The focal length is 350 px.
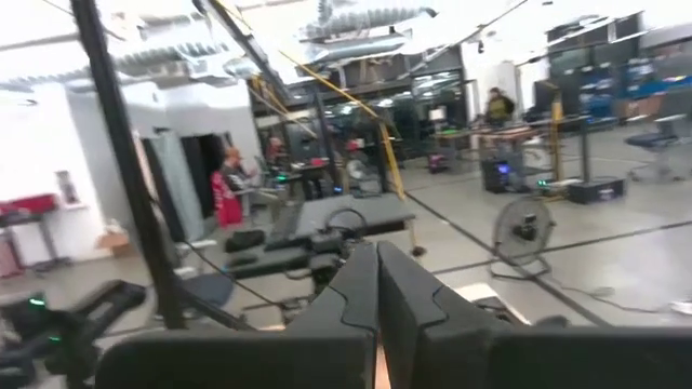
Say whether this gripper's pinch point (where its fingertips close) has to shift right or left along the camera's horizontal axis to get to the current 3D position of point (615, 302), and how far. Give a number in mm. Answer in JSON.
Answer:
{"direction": "right", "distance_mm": 1682}

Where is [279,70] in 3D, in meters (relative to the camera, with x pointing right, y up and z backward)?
(-0.917, 1.805, -5.022)

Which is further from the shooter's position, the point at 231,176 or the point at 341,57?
the point at 341,57

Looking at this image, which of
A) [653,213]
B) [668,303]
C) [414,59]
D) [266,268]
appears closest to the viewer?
[266,268]

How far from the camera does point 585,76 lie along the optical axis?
4.868 m

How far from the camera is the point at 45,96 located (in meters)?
4.374

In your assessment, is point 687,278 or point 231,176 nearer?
point 687,278

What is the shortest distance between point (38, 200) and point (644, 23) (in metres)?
8.188

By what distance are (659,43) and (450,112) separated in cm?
270.7

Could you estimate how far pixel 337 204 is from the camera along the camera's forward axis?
5.489ft

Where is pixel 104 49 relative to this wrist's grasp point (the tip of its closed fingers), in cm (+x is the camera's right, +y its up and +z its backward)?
(-45.5, 29.3, -53.7)

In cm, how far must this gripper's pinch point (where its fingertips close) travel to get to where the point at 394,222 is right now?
119.9

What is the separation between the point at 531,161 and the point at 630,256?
246.9cm

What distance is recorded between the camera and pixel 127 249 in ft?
15.656

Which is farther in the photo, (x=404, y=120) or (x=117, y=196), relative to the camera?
(x=404, y=120)

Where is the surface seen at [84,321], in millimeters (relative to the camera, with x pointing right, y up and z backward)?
(-571, -276, -768)

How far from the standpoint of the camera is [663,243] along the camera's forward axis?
9.055 ft

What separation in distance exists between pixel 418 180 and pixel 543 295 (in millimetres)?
3854

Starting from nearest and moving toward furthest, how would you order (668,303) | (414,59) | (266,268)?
1. (266,268)
2. (668,303)
3. (414,59)

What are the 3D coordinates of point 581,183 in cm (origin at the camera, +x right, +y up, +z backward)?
(281.3, 16.0, -411.9)

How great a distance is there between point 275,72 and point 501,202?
3.502 m

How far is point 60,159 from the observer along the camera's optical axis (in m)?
4.476

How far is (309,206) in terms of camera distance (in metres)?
1.748

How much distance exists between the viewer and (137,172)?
0.682 meters

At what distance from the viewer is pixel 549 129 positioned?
4.153m

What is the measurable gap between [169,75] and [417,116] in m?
3.786

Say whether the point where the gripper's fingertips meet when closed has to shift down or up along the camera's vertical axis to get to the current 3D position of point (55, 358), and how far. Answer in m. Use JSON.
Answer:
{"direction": "down", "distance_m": 0.314}
